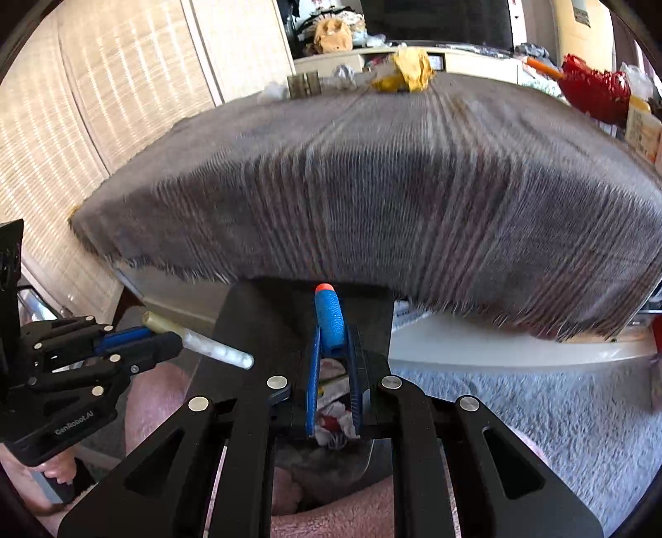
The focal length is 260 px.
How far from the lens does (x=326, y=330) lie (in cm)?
11.9

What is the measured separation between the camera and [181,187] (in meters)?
0.185

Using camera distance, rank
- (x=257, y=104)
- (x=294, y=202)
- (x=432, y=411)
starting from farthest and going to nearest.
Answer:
(x=257, y=104)
(x=294, y=202)
(x=432, y=411)

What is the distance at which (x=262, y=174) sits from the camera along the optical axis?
0.156 metres

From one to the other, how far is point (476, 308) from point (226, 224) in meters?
0.244

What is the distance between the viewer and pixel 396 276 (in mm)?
211

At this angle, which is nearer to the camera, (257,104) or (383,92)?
(383,92)

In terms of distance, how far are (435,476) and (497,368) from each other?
16.04 inches

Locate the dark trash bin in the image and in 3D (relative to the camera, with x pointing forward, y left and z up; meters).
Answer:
(248, 314), at (0.265, 0.089, -0.045)

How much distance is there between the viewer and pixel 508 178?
0.361 feet

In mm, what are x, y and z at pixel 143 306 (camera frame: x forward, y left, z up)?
(617, 567, -103)

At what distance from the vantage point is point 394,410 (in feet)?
0.228

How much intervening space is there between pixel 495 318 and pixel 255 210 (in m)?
0.244

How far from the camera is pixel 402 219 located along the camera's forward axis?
0.519ft

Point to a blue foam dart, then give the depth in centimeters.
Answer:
(329, 318), 12.2 centimeters

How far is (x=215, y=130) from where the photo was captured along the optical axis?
269 mm

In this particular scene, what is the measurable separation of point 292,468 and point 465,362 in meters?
0.317

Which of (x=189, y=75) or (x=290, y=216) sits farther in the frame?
(x=189, y=75)

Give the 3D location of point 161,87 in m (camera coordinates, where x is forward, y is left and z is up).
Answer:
(0.531, 0.559, 0.610)
